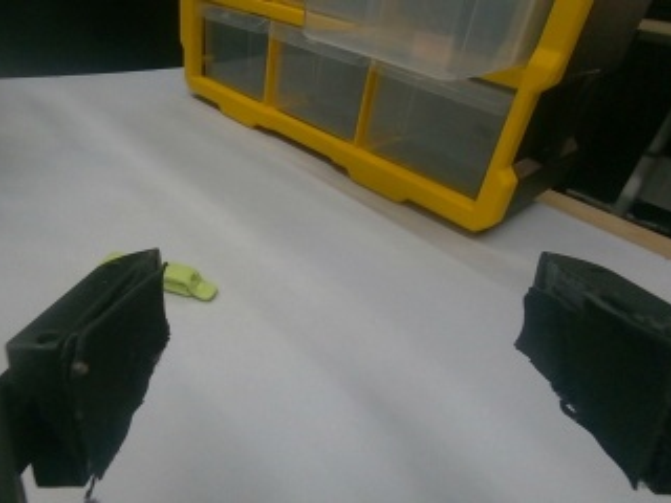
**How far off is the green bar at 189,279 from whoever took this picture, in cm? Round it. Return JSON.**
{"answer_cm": 24}

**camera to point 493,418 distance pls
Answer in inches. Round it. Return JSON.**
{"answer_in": 8}

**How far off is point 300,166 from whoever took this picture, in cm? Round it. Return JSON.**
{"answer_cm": 41}

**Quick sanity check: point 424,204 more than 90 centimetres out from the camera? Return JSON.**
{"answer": false}

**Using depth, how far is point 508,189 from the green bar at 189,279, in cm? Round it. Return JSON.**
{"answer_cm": 22}

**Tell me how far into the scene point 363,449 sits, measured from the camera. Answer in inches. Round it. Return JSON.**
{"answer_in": 7}

